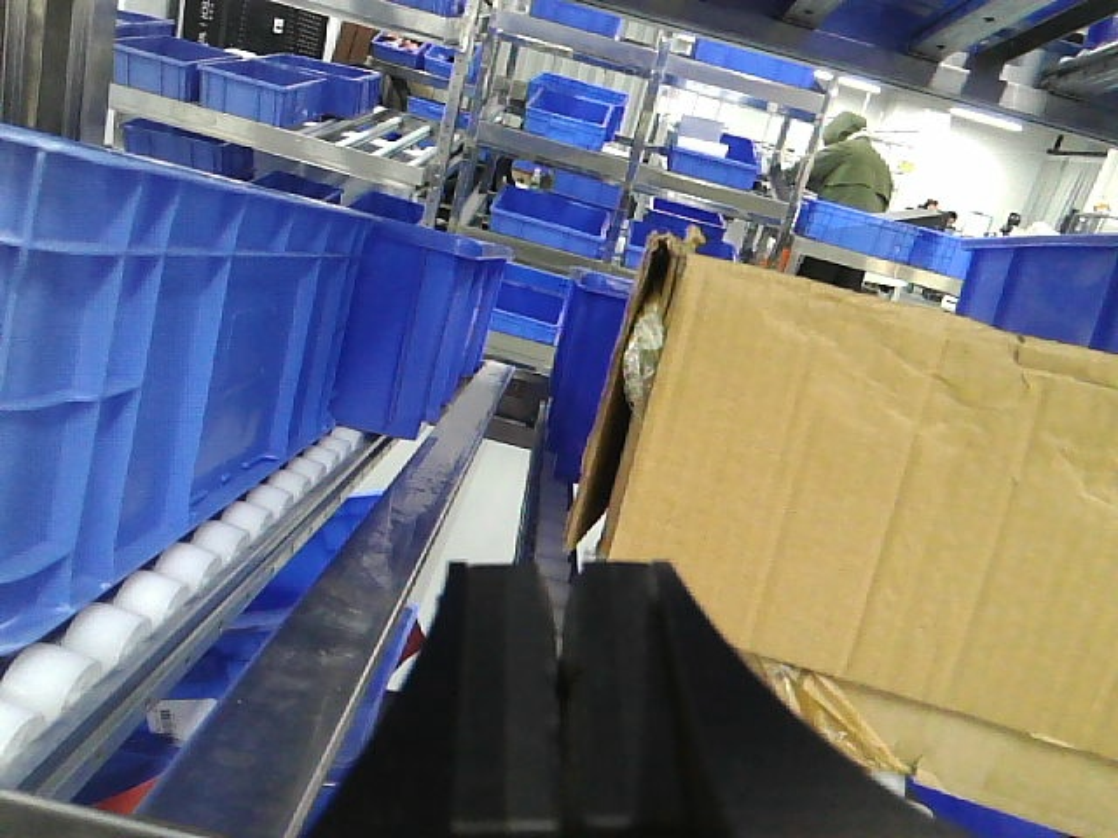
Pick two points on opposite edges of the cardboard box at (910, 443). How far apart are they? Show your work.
Physical span: about 15.3 cm
Edge pixels: (851, 683), (943, 313)
Span in the image = sqrt((943 - 851)^2 + (683 - 313)^2) = 381 px
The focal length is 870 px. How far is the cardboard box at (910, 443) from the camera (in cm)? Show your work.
Distance from the camera = focal length * physical span / span in the image = 870 * 15.3 / 381 = 34.9 cm
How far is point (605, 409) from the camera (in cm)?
37.4
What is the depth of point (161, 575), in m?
0.372
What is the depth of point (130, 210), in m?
0.278
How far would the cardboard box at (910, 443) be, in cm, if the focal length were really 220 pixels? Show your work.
Distance from the camera = focal length * physical span / span in the image = 220 * 15.3 / 381 = 8.8 cm
